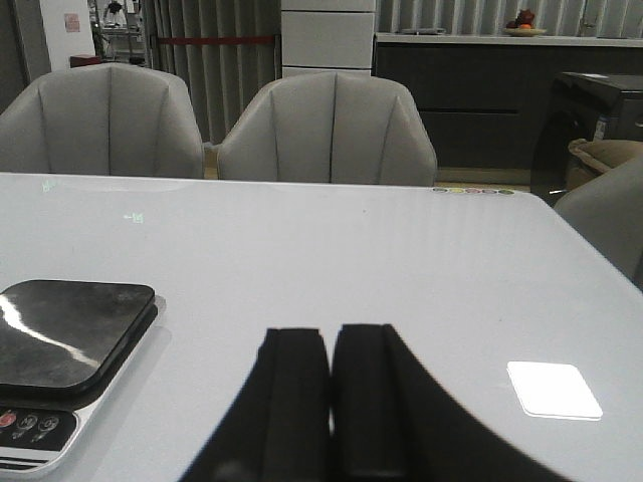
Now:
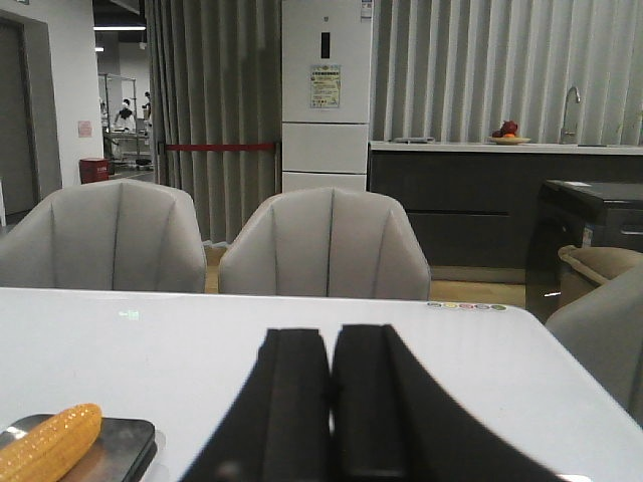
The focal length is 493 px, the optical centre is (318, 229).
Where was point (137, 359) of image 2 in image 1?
[135, 237]
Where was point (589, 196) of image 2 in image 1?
[605, 86]
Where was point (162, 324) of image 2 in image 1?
[160, 206]
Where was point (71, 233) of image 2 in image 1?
[62, 120]
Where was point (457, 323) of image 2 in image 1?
[463, 206]
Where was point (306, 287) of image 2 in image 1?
[308, 178]
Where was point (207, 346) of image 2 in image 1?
[207, 226]
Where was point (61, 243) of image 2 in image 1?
[53, 130]
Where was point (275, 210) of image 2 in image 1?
[275, 96]
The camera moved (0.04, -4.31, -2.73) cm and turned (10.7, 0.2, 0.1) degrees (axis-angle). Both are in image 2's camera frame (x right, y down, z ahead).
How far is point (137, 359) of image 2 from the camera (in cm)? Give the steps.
Same point in image 1: (135, 237)
Lens distortion: small
With the camera's turn undone = (135, 237) rotated by (-10.7, -0.2, -0.1) degrees = (129, 331)
Parallax in y = 331 - 359 = -28 px
Pixels from centre = 331 - 229 = 102 px
Depth = (focal length · move down - pixels from centre · move ahead) / parallax = (493 · (-4.31) - 102 · (-2.73)) / (-28) = (-2124.83 - (-278.46)) / (-28) = -1846.37 / (-28) = 65.9 cm
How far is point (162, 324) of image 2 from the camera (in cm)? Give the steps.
Same point in image 1: (160, 206)
Lens distortion: small
With the camera's turn undone = (160, 206) rotated by (-10.7, -0.2, -0.1) degrees = (157, 299)
Parallax in y = 299 - 324 = -25 px
Pixels from centre = 299 - 229 = 70 px
Depth = (focal length · move down - pixels from centre · move ahead) / parallax = (493 · (-4.31) - 70 · (-2.73)) / (-25) = (-2124.83 - (-191.1)) / (-25) = -1933.73 / (-25) = 77.3 cm
